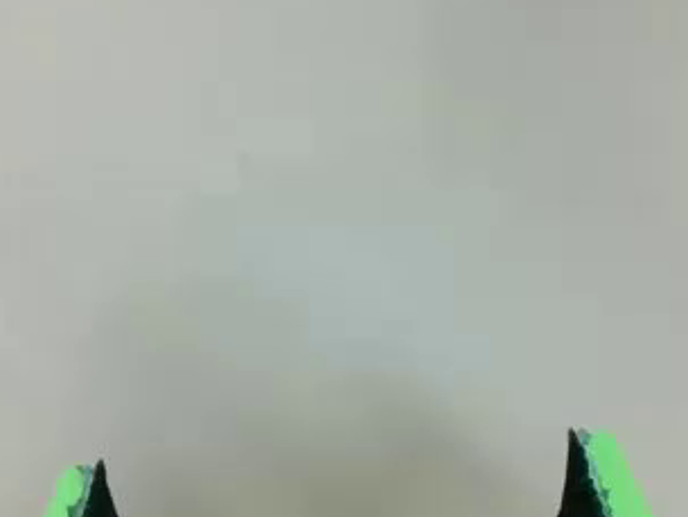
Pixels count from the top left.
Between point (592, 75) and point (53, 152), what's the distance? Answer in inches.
7.1 inches

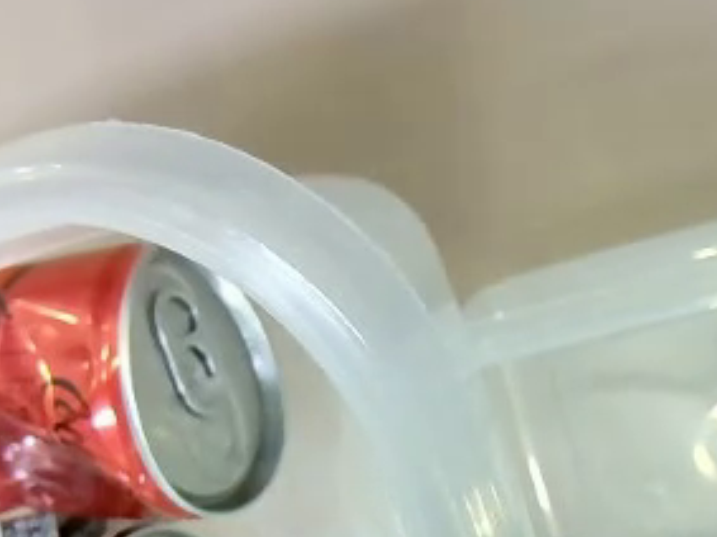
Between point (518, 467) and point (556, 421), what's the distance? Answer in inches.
1.0 inches

